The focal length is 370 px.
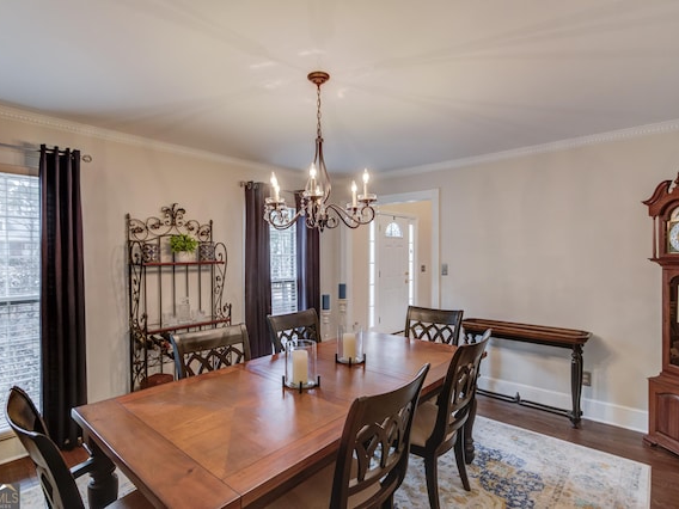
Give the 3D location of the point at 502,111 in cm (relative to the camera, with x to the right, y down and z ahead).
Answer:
(117, -102, 267)

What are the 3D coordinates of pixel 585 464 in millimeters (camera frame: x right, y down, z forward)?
(1687, 1444, 2582)

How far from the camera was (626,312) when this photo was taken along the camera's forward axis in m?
3.17

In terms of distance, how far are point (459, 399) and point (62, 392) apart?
8.90 ft

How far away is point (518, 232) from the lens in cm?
372

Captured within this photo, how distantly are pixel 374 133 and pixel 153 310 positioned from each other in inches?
98.3

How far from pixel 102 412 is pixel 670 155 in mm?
4160

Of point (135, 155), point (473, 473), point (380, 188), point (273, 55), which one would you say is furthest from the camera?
point (380, 188)

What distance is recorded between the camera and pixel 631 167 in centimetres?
315

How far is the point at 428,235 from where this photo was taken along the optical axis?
6886mm

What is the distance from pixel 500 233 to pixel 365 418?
3158 mm

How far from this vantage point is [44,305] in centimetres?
251

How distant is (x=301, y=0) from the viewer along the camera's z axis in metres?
1.46

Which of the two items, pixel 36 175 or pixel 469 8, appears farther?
pixel 36 175

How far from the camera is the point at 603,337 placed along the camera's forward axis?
328 cm

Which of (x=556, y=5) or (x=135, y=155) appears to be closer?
(x=556, y=5)

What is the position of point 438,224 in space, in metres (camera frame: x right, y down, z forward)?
(1.12, -0.35, 4.23)

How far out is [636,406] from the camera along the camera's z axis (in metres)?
3.13

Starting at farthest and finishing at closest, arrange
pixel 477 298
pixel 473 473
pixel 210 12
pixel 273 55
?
1. pixel 477 298
2. pixel 473 473
3. pixel 273 55
4. pixel 210 12

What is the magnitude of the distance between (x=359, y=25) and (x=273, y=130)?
1512 millimetres

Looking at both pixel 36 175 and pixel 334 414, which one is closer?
pixel 334 414

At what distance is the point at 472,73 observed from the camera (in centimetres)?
211

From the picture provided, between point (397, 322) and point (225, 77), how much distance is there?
5.00 m
